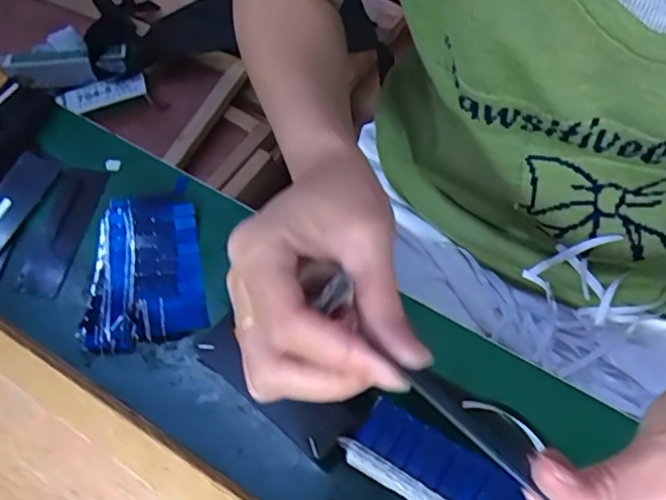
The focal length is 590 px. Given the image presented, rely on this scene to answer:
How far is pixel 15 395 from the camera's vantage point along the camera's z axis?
287 millimetres

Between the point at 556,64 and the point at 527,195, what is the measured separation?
89 mm

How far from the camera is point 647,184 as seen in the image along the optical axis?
13.27 inches

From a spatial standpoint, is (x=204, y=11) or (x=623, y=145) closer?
(x=623, y=145)

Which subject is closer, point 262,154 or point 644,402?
point 644,402

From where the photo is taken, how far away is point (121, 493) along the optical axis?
0.883ft

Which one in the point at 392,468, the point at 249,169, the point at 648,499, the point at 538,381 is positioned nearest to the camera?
the point at 648,499

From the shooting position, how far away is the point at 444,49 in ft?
1.102

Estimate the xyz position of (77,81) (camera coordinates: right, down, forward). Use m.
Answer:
(-0.301, -0.198, 0.694)

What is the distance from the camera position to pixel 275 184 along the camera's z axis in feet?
2.257

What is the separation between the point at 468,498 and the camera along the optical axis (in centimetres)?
26.4

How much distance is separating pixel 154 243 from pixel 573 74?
25.8cm

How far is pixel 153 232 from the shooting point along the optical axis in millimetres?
372

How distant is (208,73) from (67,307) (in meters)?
0.417

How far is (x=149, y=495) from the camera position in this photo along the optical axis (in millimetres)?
266

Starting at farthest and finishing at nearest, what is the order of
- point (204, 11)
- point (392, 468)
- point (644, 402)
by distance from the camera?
point (204, 11)
point (644, 402)
point (392, 468)

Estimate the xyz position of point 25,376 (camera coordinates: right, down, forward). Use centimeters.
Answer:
(-14.8, 6.1, 28.4)

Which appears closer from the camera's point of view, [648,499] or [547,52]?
[648,499]

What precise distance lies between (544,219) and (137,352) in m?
0.257

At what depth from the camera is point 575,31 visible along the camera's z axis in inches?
10.94

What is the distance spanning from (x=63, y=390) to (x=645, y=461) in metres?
0.245

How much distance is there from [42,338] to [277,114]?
0.193 m

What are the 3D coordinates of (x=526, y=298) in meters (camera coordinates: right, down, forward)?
(0.141, 0.036, 0.426)
